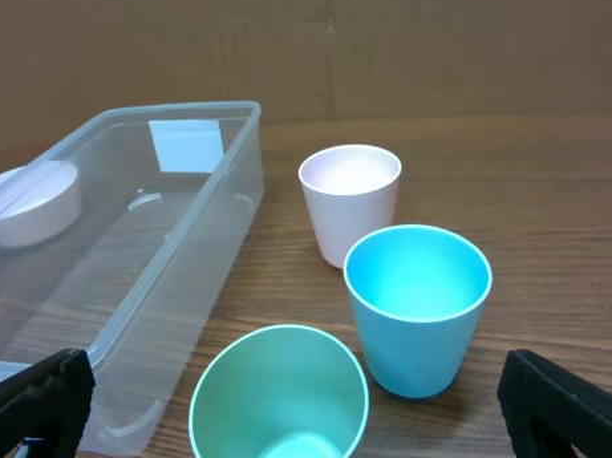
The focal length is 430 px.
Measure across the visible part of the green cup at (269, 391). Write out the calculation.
True size ≈ 7.4 cm
Endpoints: (195, 391), (367, 391)
Size in the image = 367 − 195 = 172 px
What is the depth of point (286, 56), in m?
0.583
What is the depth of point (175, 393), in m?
0.284
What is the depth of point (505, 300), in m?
0.311
